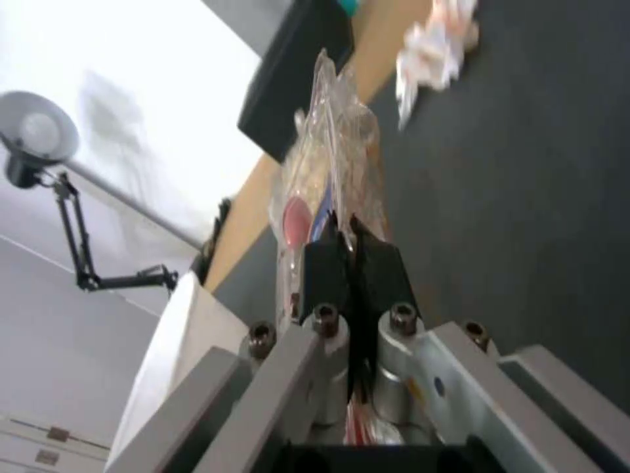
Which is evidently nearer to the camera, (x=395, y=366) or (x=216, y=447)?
(x=216, y=447)

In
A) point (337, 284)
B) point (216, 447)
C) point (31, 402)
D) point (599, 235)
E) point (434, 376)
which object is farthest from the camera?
point (31, 402)

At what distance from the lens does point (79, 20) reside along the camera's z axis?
622 mm

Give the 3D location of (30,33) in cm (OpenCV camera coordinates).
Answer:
(-58.0, -30.9, 64.9)

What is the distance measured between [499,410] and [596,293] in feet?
0.394

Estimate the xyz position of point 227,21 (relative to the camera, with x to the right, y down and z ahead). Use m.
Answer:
(-0.170, -0.310, 0.613)

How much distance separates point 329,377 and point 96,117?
0.890m

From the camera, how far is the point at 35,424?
860mm

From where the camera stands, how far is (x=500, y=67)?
0.764 ft

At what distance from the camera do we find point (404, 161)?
287mm

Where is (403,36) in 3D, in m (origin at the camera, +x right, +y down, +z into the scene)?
(0.102, -0.173, 0.369)

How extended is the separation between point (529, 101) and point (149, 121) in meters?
0.772

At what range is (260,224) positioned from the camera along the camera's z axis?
581 mm

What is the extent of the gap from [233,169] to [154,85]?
0.220 m

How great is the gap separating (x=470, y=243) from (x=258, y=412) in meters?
0.178

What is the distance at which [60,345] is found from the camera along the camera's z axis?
0.973 metres

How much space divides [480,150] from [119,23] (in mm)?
687

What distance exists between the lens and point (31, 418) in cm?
85.8

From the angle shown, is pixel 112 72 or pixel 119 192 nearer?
pixel 112 72

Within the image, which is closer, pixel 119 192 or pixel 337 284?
pixel 337 284

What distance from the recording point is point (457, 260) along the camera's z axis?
20.6cm

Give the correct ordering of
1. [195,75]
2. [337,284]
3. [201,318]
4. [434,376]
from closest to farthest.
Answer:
[434,376]
[337,284]
[201,318]
[195,75]

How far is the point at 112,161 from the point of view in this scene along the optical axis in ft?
2.756
